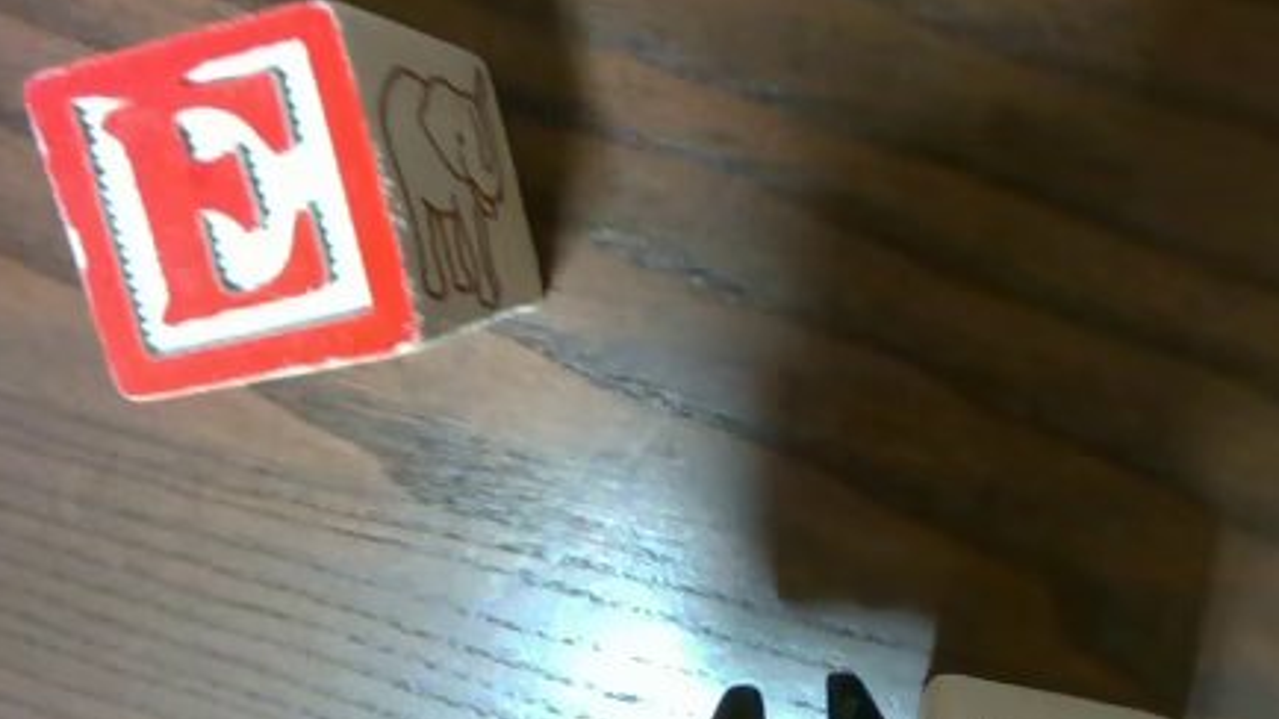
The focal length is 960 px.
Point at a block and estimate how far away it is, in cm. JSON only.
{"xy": [278, 145], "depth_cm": 7.8}
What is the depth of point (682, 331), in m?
0.108
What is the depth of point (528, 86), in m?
0.105
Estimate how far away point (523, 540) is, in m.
0.116
